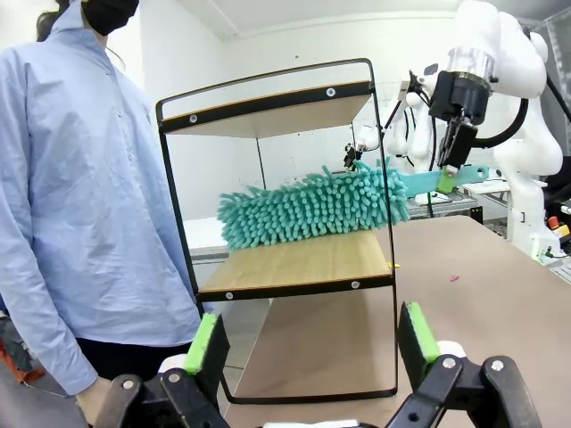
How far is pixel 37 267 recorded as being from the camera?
328 millimetres

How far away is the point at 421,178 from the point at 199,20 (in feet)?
9.966

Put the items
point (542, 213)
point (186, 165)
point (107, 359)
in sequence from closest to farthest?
point (107, 359)
point (542, 213)
point (186, 165)

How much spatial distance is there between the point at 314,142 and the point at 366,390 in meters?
3.264

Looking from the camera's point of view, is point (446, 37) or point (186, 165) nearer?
point (186, 165)

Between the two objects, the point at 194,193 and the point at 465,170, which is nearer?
the point at 465,170

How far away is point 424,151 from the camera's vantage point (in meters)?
1.801

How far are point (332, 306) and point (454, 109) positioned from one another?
401mm

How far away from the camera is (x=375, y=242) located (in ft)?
1.316

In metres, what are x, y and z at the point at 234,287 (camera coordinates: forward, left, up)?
(0.339, 0.055, -0.074)

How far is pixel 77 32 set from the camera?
41.4 centimetres

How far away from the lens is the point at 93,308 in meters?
0.410

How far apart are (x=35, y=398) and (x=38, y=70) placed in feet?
6.655

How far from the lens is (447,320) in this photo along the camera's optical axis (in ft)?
1.493

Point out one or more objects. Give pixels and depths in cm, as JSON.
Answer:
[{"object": "teal fluffy duster", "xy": [311, 205], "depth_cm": 46.3}, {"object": "shelf", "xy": [295, 267], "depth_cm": 36.2}, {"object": "light blue shirt", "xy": [81, 196], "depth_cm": 40.2}]

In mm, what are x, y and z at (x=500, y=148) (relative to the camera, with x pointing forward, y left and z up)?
(853, -681, 223)

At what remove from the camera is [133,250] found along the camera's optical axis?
18.34 inches

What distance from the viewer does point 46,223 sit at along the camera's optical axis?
1.225 feet
